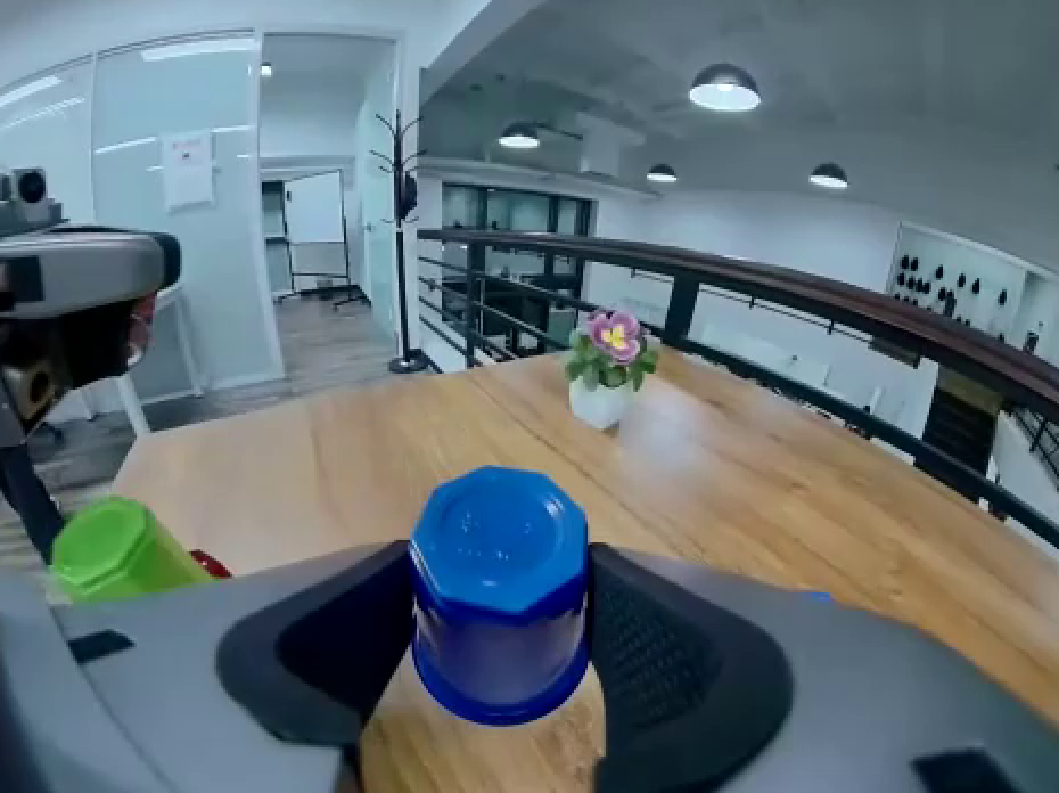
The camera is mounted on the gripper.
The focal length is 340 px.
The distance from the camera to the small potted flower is 37.1 cm.
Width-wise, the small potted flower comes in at 9.4 cm.
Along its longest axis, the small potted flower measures 13.8 cm.
